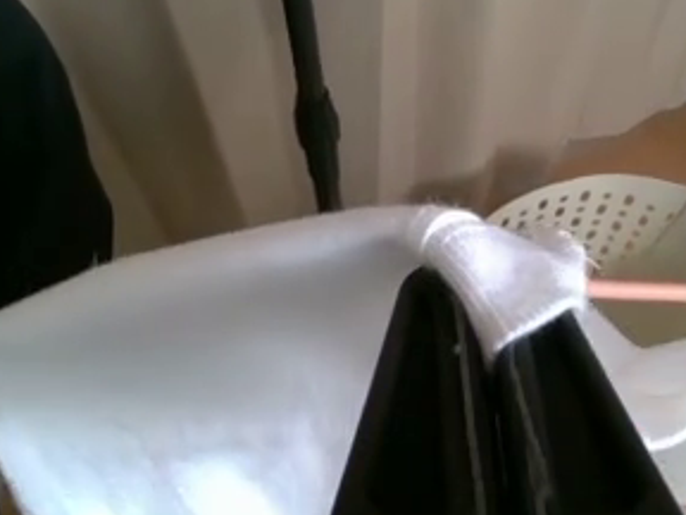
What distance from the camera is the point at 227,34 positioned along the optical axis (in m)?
0.81

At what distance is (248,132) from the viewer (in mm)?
931

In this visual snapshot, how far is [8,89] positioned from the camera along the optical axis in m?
0.58

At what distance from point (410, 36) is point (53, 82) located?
1.449ft

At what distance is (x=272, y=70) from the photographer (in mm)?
873

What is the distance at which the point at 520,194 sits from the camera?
4.401 feet

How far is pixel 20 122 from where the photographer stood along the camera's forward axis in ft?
1.95

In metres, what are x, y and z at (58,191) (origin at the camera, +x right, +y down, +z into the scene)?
(-0.224, -0.051, 0.642)

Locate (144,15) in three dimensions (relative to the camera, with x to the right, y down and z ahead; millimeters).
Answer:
(-182, -224, 755)

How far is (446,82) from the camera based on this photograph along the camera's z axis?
3.287ft

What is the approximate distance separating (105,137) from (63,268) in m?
0.23

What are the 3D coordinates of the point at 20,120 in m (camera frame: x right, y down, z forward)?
(-0.233, -0.099, 0.593)

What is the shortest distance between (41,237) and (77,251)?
6.1 centimetres

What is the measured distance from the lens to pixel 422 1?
34.46 inches

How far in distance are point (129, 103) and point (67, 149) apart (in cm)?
19.9

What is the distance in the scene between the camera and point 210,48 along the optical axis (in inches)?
32.08
